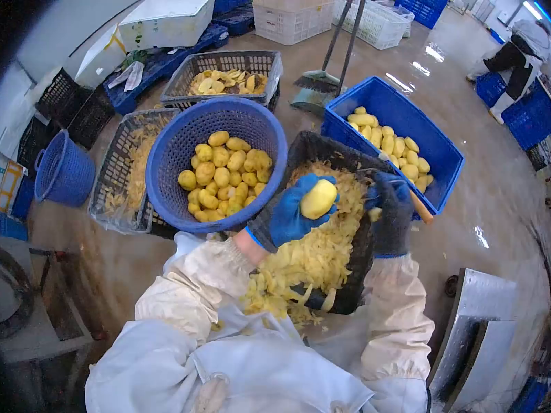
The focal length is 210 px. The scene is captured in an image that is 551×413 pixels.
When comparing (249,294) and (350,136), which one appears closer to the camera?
(249,294)

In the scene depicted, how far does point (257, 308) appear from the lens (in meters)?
0.517

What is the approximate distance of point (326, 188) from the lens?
1.159 feet

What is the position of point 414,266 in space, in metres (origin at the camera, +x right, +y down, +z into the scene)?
(0.240, 0.102, 0.299)

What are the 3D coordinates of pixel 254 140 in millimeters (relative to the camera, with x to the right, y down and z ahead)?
(-88, -265, 815)

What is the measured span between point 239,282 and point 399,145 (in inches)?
40.26

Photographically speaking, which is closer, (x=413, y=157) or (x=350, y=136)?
(x=350, y=136)

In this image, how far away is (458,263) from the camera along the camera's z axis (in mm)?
808

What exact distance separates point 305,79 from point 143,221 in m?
0.982

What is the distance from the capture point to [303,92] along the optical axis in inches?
40.79

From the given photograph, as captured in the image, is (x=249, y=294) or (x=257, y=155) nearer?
(x=249, y=294)

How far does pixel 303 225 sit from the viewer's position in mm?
376

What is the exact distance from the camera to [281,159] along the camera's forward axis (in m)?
0.575

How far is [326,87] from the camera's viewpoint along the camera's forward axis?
964mm

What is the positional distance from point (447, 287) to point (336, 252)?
69.8cm

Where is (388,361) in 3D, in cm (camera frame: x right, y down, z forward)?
(17.3, 24.1, 22.9)

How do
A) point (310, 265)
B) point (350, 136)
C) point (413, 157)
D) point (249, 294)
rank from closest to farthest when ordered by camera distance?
point (249, 294) → point (310, 265) → point (350, 136) → point (413, 157)

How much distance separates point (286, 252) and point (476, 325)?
40.49 inches

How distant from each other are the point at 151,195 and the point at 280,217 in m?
0.435

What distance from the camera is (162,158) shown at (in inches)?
25.05

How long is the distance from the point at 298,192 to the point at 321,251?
0.409 meters

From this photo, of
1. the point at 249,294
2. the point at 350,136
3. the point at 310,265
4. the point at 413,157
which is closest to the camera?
the point at 249,294

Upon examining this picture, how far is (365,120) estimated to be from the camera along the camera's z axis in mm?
950
